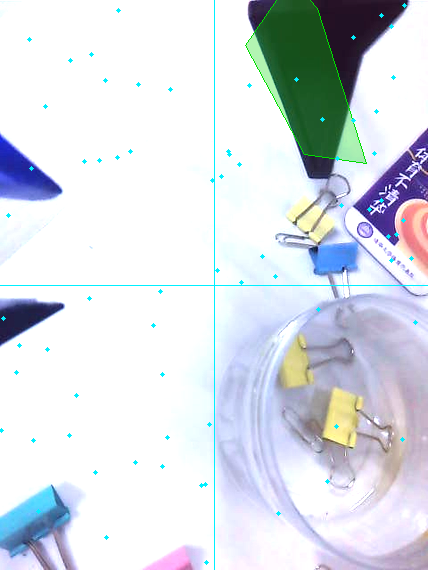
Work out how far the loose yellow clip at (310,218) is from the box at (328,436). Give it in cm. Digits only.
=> 12.1
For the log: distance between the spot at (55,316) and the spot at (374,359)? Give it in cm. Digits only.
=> 16.9
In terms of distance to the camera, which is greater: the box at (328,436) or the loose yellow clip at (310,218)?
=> loose yellow clip
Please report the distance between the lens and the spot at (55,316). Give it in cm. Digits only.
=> 19.5
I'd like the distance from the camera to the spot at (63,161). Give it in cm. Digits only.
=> 27.8
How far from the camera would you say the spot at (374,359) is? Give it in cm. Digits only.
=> 22.5
